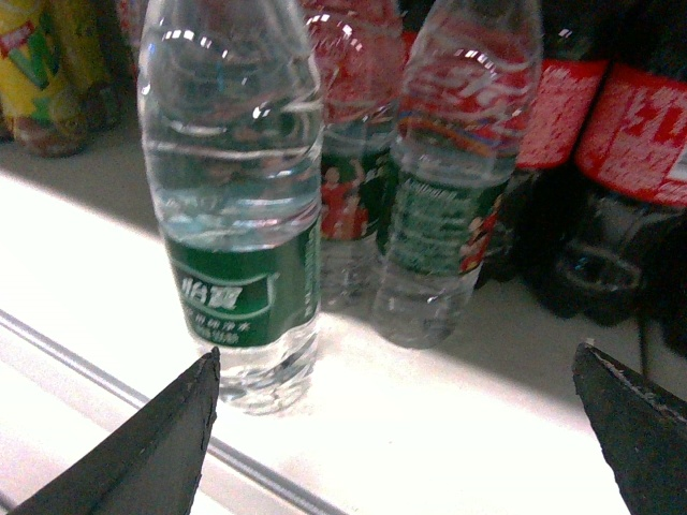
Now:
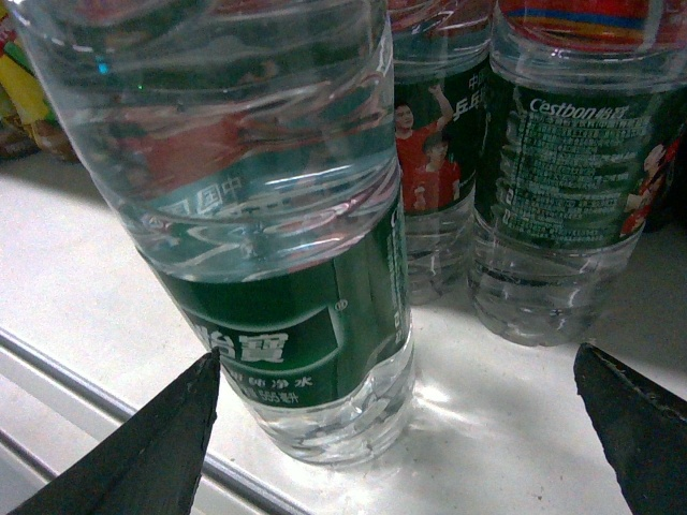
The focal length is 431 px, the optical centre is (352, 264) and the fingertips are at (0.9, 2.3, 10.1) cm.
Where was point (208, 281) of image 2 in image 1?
[197, 247]
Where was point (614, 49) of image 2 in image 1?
[452, 157]
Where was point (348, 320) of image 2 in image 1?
[278, 287]
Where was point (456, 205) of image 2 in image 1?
[363, 239]
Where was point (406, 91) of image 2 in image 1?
[335, 159]
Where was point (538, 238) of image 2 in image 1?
[410, 266]
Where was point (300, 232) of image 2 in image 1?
[256, 230]
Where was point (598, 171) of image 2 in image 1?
[443, 227]
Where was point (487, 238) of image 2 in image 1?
[382, 264]
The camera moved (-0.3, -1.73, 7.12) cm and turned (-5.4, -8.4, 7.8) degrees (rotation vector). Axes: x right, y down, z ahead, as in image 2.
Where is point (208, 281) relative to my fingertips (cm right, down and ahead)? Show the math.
Match in image 1: (197, 247)
Lens distortion: small
With the camera's turn undone = (197, 247) rotated by (5.4, 8.4, -7.8) degrees = (261, 224)
Shift in y = 224 - 281 = -57 px
Pixels from centre = 224 - 264 = -40 px
Depth = (focal length * move down - pixels from centre * move ahead) / shift = (431 * (-1.73) - (-40) * 7.12) / (-57) = (-745.63 - (-284.8)) / (-57) = -460.83 / (-57) = 8.1 cm
Right of the camera = (x - centre x) * depth / focal length = (208 - 352) * 8.1 / 431 = -2.7 cm
Down from the camera = (y - centre y) * depth / focal length = (281 - 264) * 8.1 / 431 = 0.3 cm
Offset = (right, down, depth) - fingertips = (-2.7, 0.3, 8.1) - (0.9, 2.3, 10.1) = (-3.6, -2.0, -2.0) cm
Between the fingers? no
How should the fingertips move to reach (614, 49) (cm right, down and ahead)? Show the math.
Match in image 1: (452, 157)
Lens distortion: small
With the camera's turn undone = (452, 157) rotated by (5.4, 8.4, -7.8) degrees = (506, 89)
Shift in x = 506 - 614 = -108 px
Pixels from centre = 506 - 352 = 154 px
Depth = (focal length * move right - pixels from centre * move ahead) / shift = (431 * (-0.3) - 154 * 7.12) / (-108) = (-129.3 - 1096.48) / (-108) = -1225.78 / (-108) = 11.3 cm
Right of the camera = (x - centre x) * depth / focal length = (614 - 352) * 11.3 / 431 = 6.9 cm
Down from the camera = (y - centre y) * depth / focal length = (49 - 264) * 11.3 / 431 = -5.6 cm
Offset = (right, down, depth) - fingertips = (6.9, -5.6, 11.3) - (0.9, 2.3, 10.1) = (6.0, -7.9, 1.2) cm
Between the fingers? no
